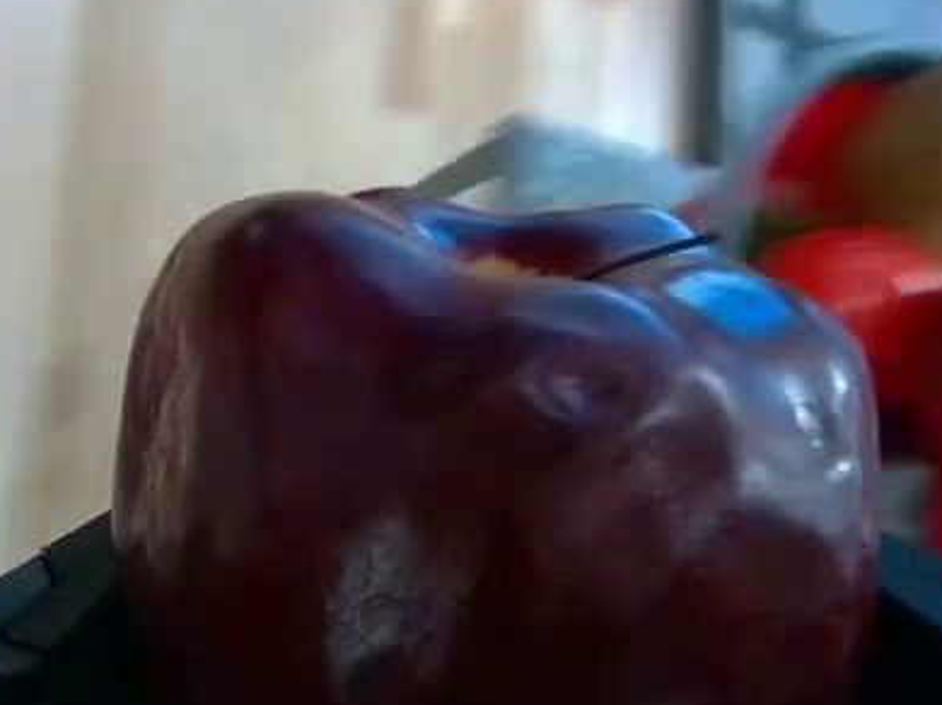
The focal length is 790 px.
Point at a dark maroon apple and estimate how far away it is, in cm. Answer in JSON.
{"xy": [498, 474], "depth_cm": 5.8}
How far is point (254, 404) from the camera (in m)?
0.062
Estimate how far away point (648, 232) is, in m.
0.086
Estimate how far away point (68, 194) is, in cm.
33.7
